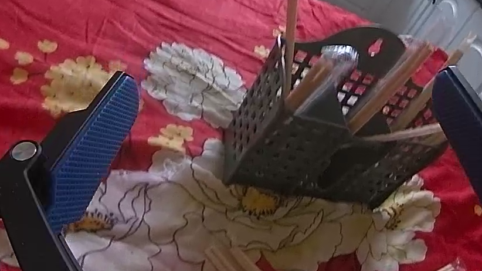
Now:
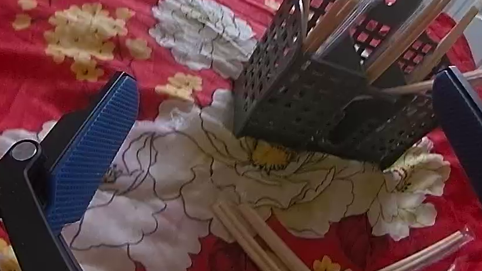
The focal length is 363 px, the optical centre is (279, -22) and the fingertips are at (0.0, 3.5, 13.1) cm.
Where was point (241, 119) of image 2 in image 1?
[230, 168]
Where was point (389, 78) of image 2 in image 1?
[372, 127]
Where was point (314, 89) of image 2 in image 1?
[299, 140]
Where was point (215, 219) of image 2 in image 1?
[207, 262]
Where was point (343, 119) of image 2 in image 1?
[330, 166]
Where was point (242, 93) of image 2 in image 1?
[231, 143]
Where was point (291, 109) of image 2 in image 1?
[278, 159]
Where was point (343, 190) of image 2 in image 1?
[331, 232]
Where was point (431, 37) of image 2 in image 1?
[416, 83]
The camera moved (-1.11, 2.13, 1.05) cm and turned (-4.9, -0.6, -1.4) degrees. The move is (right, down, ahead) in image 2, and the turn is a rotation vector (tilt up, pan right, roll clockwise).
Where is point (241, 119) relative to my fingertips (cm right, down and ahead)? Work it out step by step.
In image 1: (230, 168)
Lens distortion: too large to triangulate
Estimated depth ≈ 28.0 cm
Right of the camera ≈ -3.2 cm
Down from the camera ≈ 11.5 cm
From the fingertips = (right, down, depth) - fingertips = (-3.2, 11.5, 28.0) - (0.0, 3.5, 13.1) = (-3.2, 8.0, 14.9) cm
Would closing now pinch that exact spot? no
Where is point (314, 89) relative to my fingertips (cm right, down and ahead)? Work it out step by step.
In image 1: (299, 140)
Lens distortion: too large to triangulate
Estimated depth ≈ 25.6 cm
Right of the camera ≈ 2.5 cm
Down from the camera ≈ 8.1 cm
From the fingertips = (right, down, depth) - fingertips = (2.5, 8.1, 25.6) - (0.0, 3.5, 13.1) = (2.5, 4.6, 12.5) cm
Would closing now pinch that exact spot? no
